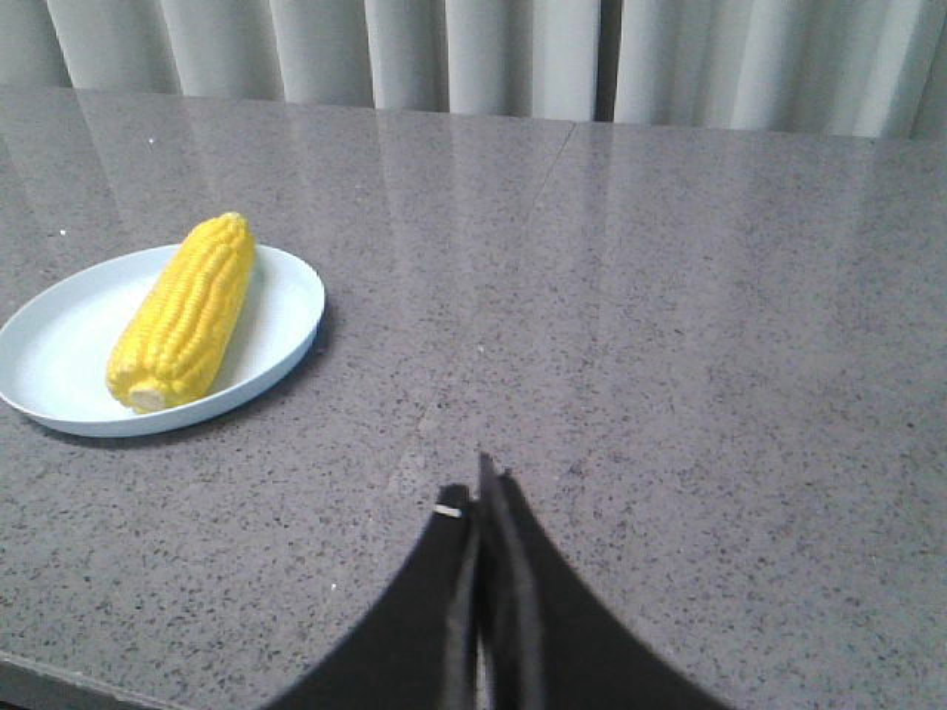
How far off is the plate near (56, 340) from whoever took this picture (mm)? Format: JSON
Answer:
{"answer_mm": 442}
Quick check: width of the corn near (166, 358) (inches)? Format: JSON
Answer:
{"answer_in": 2.1}
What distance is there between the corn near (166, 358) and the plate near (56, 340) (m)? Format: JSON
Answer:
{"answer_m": 0.126}
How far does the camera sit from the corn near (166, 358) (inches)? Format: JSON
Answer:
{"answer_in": 14.3}
